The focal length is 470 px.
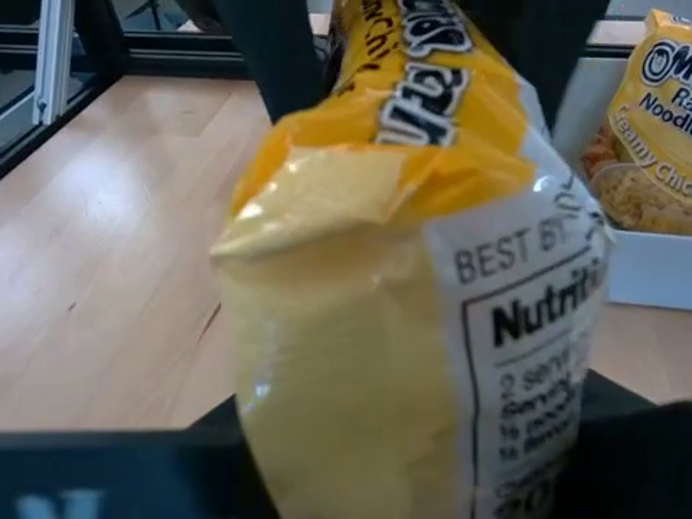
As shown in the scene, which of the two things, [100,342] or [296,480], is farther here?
[100,342]

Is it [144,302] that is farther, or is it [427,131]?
[144,302]

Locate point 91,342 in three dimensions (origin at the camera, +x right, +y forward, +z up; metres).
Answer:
(-0.141, 0.260, -0.046)

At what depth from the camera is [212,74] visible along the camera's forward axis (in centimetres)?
49.2

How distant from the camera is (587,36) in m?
0.092

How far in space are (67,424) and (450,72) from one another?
0.243 meters

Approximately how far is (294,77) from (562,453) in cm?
7.8

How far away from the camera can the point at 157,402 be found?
232 millimetres

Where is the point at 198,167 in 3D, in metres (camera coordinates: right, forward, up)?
(-0.118, 0.378, 0.073)

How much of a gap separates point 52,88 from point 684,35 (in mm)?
491

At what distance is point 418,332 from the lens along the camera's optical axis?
5.1cm

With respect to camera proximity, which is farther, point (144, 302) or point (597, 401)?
point (144, 302)

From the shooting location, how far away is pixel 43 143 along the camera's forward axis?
43.0 cm

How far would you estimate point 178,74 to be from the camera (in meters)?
0.500

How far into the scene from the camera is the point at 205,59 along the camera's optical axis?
487 mm

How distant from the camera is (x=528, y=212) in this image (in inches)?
2.04
